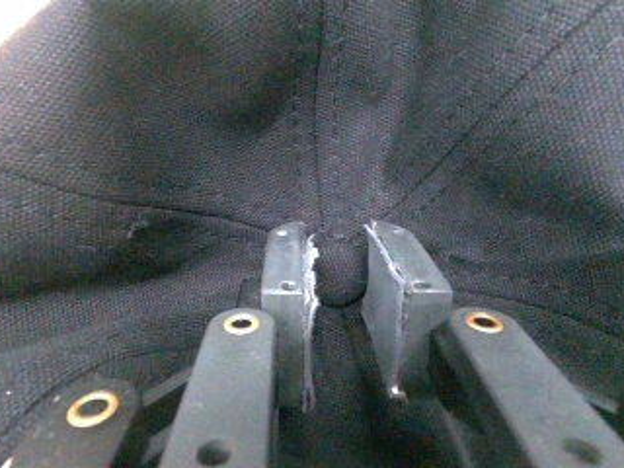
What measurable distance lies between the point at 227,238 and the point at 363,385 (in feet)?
0.155

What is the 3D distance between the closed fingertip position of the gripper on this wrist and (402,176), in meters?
0.029

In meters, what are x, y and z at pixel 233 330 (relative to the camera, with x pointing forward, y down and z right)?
(0.071, 0.016, -0.013)

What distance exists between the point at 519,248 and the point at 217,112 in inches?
3.34

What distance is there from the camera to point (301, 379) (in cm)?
8.1

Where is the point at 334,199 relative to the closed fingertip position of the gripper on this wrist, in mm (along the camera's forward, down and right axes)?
(0, -16, 1)

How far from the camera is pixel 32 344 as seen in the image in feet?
0.288

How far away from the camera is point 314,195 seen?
0.111 metres

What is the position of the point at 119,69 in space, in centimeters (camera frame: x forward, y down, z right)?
(8.6, -3.5, -4.0)

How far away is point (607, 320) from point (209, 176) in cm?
9.6

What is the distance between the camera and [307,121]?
0.102 metres

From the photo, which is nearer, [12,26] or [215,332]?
[215,332]

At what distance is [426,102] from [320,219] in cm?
4.0

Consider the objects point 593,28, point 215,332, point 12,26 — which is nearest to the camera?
point 215,332

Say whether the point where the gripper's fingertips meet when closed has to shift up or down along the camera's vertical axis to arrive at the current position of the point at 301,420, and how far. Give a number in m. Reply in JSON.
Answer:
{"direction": "down", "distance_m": 0.032}

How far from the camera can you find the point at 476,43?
99 millimetres

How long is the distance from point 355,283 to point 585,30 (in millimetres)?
79

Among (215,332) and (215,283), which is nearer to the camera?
(215,332)

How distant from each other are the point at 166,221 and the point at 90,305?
25mm

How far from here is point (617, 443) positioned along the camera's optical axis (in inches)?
2.01

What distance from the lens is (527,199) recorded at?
0.109 meters

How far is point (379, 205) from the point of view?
0.116 meters

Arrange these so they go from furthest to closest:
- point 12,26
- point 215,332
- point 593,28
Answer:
point 12,26, point 593,28, point 215,332

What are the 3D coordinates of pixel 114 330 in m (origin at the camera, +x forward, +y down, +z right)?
(0.089, 0.021, -0.043)

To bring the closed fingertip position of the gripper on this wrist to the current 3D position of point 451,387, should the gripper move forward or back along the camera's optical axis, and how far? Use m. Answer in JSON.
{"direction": "back", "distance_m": 0.039}

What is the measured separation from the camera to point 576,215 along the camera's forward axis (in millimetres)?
104

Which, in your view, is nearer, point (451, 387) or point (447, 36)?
point (451, 387)
